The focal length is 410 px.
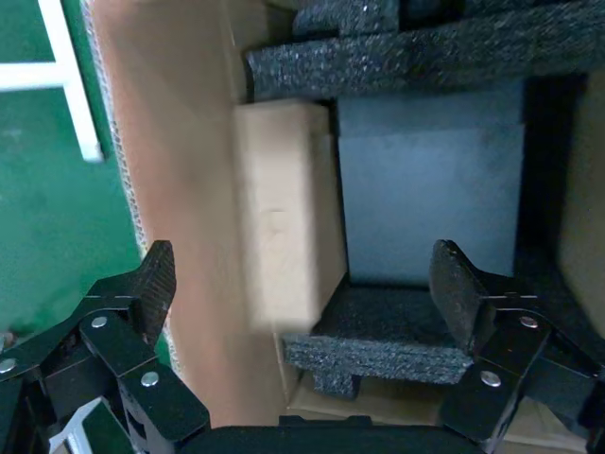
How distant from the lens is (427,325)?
35.4 cm

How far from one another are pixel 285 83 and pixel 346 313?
20.9 centimetres

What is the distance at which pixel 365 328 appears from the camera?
36.2 cm

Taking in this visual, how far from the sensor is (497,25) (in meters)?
0.255

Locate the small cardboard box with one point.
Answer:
(285,213)

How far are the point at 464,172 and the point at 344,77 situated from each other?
5.35 inches

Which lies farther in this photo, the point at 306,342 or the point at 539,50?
the point at 306,342

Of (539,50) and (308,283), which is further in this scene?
(308,283)

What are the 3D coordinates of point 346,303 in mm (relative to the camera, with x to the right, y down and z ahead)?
(41, 73, 398)

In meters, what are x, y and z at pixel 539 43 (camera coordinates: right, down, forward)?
(0.138, -0.108, 0.252)

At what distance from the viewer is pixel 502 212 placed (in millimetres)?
361

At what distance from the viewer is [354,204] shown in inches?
15.94

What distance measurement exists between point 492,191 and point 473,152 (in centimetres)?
3.7

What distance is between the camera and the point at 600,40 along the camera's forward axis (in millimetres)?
243

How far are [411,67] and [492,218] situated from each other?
0.517ft

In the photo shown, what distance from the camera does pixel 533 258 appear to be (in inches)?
15.82

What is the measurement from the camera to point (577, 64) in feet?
0.822

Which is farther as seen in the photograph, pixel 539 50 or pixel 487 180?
pixel 487 180
